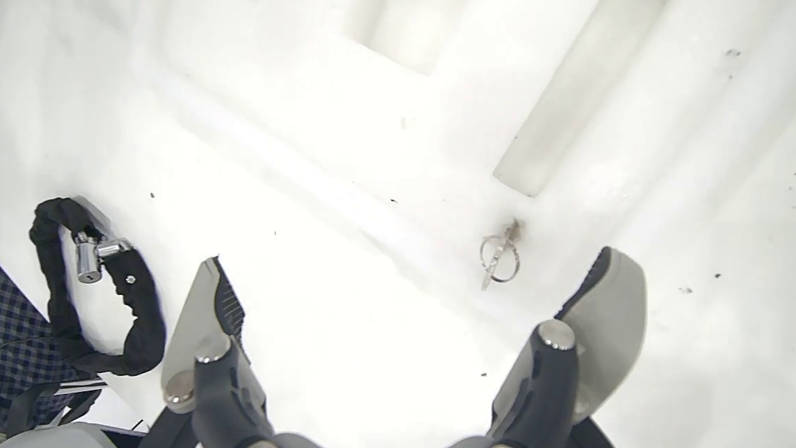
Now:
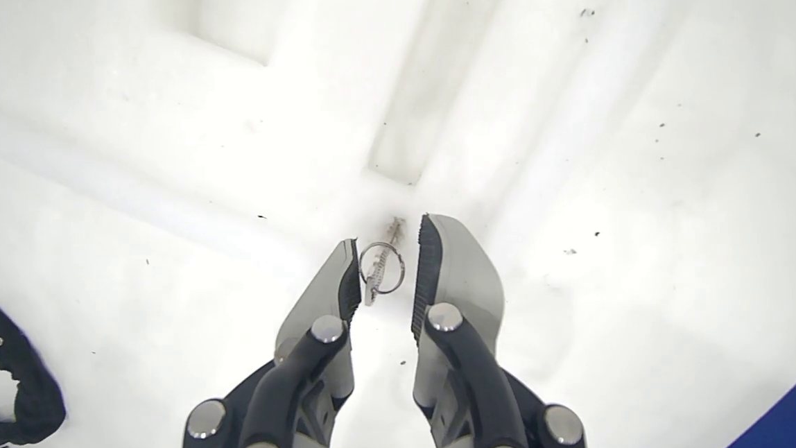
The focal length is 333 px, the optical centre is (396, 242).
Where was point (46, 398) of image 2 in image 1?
[153, 338]
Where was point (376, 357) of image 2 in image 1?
[454, 364]
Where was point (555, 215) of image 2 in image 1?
[670, 250]
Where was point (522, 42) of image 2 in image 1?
[665, 74]
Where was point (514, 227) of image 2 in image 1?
[631, 248]
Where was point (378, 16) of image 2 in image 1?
[532, 42]
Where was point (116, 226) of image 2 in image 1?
[257, 199]
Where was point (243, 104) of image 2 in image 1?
[399, 105]
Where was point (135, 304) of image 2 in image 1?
[253, 269]
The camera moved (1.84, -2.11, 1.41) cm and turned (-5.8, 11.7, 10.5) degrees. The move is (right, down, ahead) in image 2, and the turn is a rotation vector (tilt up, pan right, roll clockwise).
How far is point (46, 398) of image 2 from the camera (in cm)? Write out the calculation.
In image 1: (153, 338)
Lens distortion: too large to triangulate
Depth ≈ 26.0 cm
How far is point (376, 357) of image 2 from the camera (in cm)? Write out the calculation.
In image 1: (454, 364)
Lens distortion: small
Corrected for the turn = (454, 364) rotated by (5.8, -11.7, -10.5) degrees = (402, 319)
Disparity in y = 319 - 357 = -38 px
Pixels from centre = 319 - 242 = 77 px
Depth = (focal length × move down - pixels from centre × move ahead) / disparity = (333 × (-2.11) - 77 × 1.41) / (-38) = (-702.63 - 108.57) / (-38) = -811.2 / (-38) = 21.3 cm
